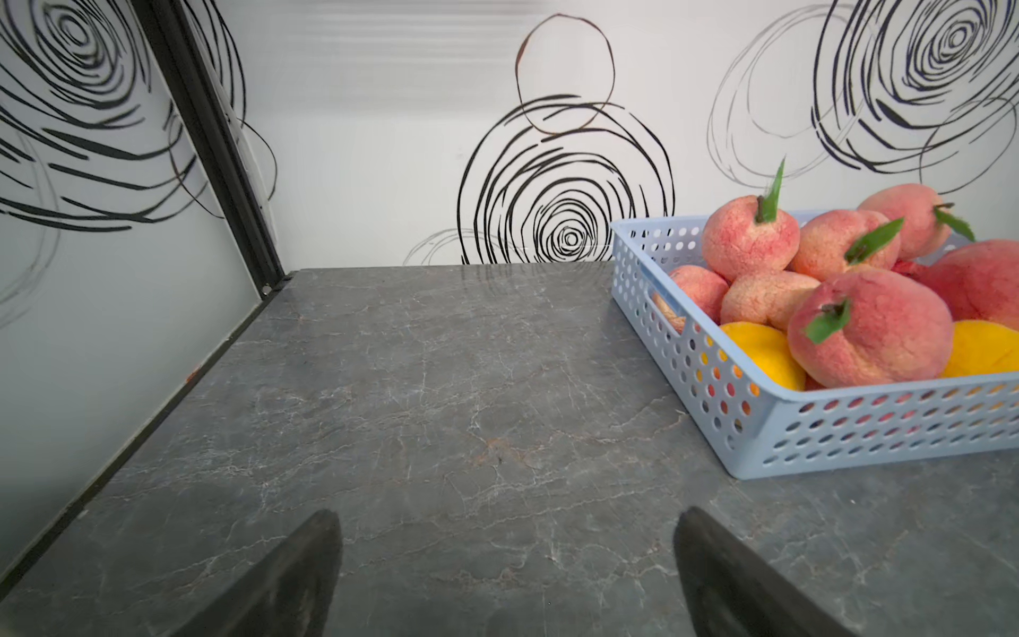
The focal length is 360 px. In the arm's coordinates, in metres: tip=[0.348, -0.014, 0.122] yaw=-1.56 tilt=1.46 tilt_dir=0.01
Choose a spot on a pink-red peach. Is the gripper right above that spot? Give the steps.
Pink-red peach: at (893, 343)
Spot straight below the gripper: below the image
Offset right in the image ~ 0.203 m
Offset up in the image ~ 0.099 m
Image right, in the arm's axes = (cos(yaw), sin(yaw)) = (cos(-1.56), sin(-1.56)) = (0.011, -1.000)
Image up, in the arm's axes = (-sin(yaw), cos(yaw)) = (1.000, 0.011)
Move = offset right * image right + offset up * image up = 0.203 * (0.011, -1.000) + 0.099 * (1.000, 0.011) = (0.101, -0.202) m
Target = tip + move = (0.348, -0.014) + (0.101, -0.202) = (0.449, -0.216) m
Length of the move = sqrt(0.101**2 + (-0.202)**2) = 0.226 m
Lined up (within 0.02 m)? 0.226 >= 0.02, so no
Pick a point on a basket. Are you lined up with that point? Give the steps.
Basket: at (773, 430)
Spot straight below the gripper: below the image
Offset right in the image ~ 0.151 m
Offset up in the image ~ 0.086 m
Image right, in the arm's axes = (cos(yaw), sin(yaw)) = (cos(-1.56), sin(-1.56)) = (0.011, -1.000)
Image up, in the arm's axes = (-sin(yaw), cos(yaw)) = (1.000, 0.011)
Move = offset right * image right + offset up * image up = 0.151 * (0.011, -1.000) + 0.086 * (1.000, 0.011) = (0.088, -0.150) m
Target = tip + move = (0.348, -0.014) + (0.088, -0.150) = (0.436, -0.164) m
Length of the move = sqrt(0.088**2 + (-0.150)**2) = 0.174 m
Lined up (within 0.02 m)? 0.174 >= 0.02, so no
